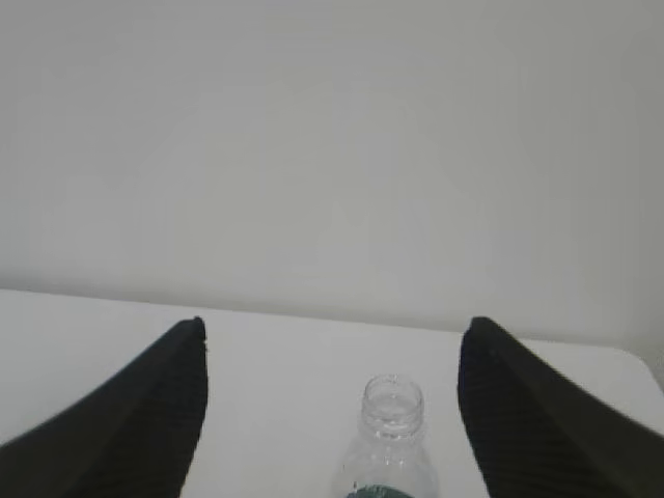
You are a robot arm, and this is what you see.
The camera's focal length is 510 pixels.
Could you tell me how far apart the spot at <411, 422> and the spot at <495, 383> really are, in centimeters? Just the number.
14.9

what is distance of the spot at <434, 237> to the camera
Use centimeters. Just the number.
53.0

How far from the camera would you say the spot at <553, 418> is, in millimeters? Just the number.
77

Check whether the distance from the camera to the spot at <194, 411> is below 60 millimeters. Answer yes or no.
No.

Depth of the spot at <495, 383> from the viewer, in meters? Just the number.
0.097

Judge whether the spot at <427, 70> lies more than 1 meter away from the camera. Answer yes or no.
No.

